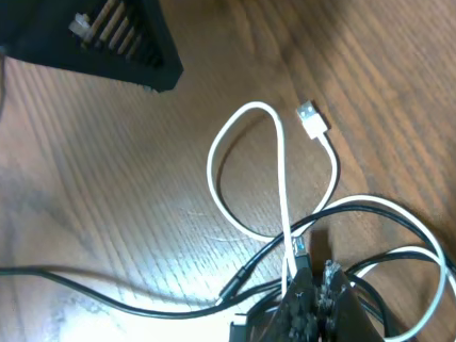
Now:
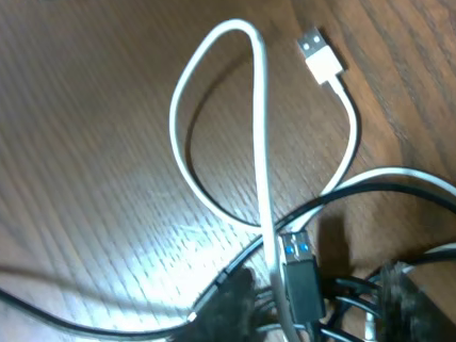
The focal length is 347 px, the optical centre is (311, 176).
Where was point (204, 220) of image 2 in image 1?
[228, 232]
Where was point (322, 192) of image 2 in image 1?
[313, 212]
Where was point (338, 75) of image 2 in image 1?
[324, 132]
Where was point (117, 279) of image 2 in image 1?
[161, 277]
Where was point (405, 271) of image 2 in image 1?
[370, 267]
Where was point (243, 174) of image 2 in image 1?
[257, 199]
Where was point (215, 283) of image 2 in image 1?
[236, 277]
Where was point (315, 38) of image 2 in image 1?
[309, 108]
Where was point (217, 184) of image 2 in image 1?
[238, 207]
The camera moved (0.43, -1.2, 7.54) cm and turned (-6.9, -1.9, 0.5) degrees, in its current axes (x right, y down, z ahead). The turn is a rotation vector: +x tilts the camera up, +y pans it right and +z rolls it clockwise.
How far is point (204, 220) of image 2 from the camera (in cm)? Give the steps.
Match in image 1: (228, 232)
Lens distortion: small
With the camera's turn undone = (228, 232) rotated by (6.9, 1.9, -0.5) degrees = (241, 190)
Disparity in x = 241 − 204 = 37 px
Pixels from centre = 241 − 311 = -70 px
Depth = (focal length × move right − pixels from centre × move ahead) ÷ disparity = (347 × 0.43 − (-70) × 7.54) ÷ 37 = (149.21 − (-527.8)) ÷ 37 = 677.01 ÷ 37 = 18.3 cm
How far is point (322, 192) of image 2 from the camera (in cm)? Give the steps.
Match in image 1: (313, 212)
Lens distortion: small
With the camera's turn undone = (313, 212) rotated by (6.9, 1.9, -0.5) degrees = (325, 170)
Disparity in y = 170 − 192 = -22 px
Pixels from centre = 170 − 176 = -6 px
Depth = (focal length × move down − pixels from centre × move ahead) ÷ disparity = (347 × (-1.2) − (-6) × 7.54) ÷ (-22) = (-416.4 − (-45.24)) ÷ (-22) = -371.16 ÷ (-22) = 16.9 cm
